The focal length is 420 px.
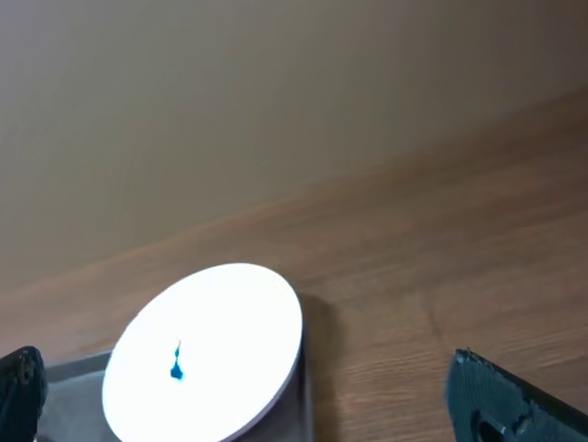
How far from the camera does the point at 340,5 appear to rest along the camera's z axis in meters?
0.52

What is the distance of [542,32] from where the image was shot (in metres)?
0.55

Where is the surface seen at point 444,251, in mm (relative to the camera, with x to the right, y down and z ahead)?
(136, 28, 400)

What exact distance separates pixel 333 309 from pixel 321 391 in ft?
0.28

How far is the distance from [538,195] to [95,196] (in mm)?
566

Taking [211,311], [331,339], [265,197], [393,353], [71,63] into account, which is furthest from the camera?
[265,197]

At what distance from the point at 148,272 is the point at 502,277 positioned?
43.2 cm

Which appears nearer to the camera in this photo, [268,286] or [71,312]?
[268,286]

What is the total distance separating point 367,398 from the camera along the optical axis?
0.961 feet

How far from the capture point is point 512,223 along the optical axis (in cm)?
40.2

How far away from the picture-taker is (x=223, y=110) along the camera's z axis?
56.5 centimetres

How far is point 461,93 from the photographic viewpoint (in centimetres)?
58.2

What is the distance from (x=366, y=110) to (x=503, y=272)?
0.31m

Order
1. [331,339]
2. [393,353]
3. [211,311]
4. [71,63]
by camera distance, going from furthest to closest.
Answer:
[71,63] > [211,311] > [331,339] > [393,353]

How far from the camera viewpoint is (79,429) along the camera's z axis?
351mm

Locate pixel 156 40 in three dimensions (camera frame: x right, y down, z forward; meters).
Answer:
(-0.177, -0.232, 0.515)

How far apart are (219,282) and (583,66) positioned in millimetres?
543

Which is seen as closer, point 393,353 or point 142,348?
point 393,353

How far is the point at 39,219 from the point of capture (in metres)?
0.62

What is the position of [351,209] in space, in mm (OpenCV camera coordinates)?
(69, -14, 526)

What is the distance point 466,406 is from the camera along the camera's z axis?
0.09 metres

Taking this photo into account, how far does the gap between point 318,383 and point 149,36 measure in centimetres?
45.4

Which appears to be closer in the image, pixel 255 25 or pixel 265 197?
pixel 255 25
